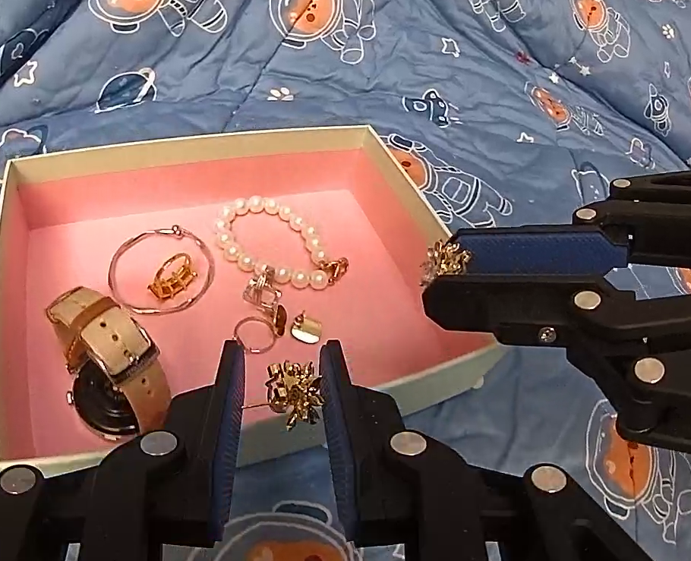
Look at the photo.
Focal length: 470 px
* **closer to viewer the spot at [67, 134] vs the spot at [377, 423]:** spot at [377, 423]
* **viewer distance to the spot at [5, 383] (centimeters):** 12.7
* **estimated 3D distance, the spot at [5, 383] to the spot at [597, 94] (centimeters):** 62.0
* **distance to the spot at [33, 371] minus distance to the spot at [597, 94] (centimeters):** -32.4
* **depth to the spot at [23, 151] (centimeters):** 23.1
